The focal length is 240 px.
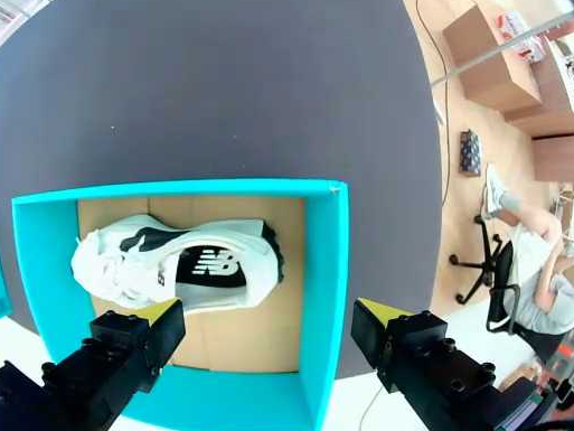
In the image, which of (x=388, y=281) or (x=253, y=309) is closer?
(x=253, y=309)

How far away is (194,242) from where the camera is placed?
0.212 m

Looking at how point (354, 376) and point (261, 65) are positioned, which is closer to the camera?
point (261, 65)

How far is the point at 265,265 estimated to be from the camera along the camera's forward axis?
8.24 inches

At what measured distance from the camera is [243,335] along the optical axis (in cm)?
31.4

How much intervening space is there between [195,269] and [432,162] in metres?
0.382

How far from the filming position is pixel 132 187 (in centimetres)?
15.3

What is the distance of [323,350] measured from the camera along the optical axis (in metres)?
0.204

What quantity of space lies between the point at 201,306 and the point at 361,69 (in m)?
0.385

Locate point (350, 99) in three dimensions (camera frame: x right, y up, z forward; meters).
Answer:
(0.094, 0.166, 0.304)

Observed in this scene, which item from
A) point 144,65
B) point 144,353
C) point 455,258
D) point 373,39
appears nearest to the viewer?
point 144,353

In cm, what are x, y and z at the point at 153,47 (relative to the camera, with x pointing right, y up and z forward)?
(-20.6, 26.9, 26.1)

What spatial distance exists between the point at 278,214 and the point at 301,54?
0.780 ft

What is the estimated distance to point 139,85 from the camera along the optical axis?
0.266 meters

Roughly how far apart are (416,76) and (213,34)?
342 mm

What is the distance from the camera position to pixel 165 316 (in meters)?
0.085

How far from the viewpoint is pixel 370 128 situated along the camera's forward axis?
311mm

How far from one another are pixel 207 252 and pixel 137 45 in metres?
0.360

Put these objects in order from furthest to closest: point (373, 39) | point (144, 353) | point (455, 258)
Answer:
point (455, 258) → point (373, 39) → point (144, 353)

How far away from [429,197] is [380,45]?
0.266 m

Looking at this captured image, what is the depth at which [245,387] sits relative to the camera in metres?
0.286

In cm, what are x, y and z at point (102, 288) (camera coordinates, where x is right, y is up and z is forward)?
(-21.7, -8.8, 20.9)

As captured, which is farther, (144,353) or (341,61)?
(341,61)
